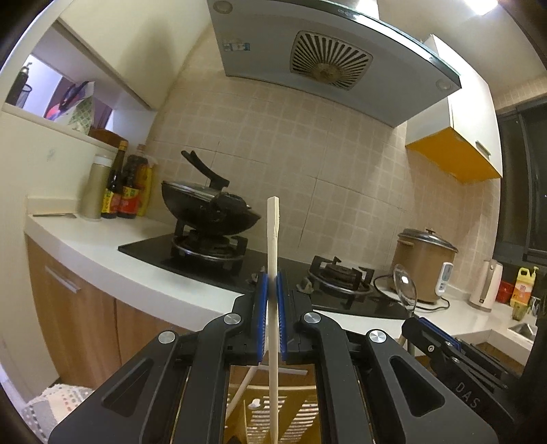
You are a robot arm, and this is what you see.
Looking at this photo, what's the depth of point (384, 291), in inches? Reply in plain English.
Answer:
Along the camera's viewing axis, point (384, 291) is 25 inches out.
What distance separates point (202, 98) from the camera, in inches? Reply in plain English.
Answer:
Seen from the camera, point (202, 98) lies at a depth of 32 inches.
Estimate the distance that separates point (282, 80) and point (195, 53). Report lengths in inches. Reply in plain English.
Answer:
From point (282, 80) to point (195, 53) it is 21 inches.
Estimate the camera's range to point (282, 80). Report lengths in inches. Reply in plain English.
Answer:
The camera is separated from point (282, 80) by 32 inches.
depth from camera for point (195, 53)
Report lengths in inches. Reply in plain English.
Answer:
The depth of point (195, 53) is 31 inches.
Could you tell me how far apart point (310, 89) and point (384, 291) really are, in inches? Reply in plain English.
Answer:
The direct distance between point (310, 89) and point (384, 291) works out to 36 inches.
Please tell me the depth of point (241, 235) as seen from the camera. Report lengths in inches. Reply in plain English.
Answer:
Point (241, 235) lies at roughly 35 inches from the camera.
